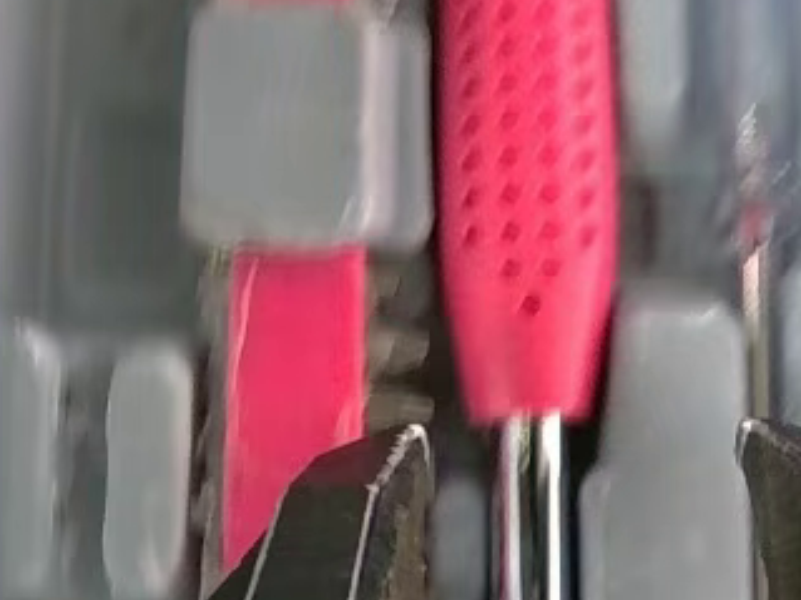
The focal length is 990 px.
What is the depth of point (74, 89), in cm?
12.5
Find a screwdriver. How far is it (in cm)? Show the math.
Pixel: (526, 6)
Edges: (455, 340), (603, 340)
Span in pixels = 603 - 455 = 148 px
Real span ~ 1.8 cm
Depth = focal length * real span / span in pixels = 990 * 1.8 / 148 = 12.0 cm
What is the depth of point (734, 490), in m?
0.118
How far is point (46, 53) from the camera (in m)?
0.124
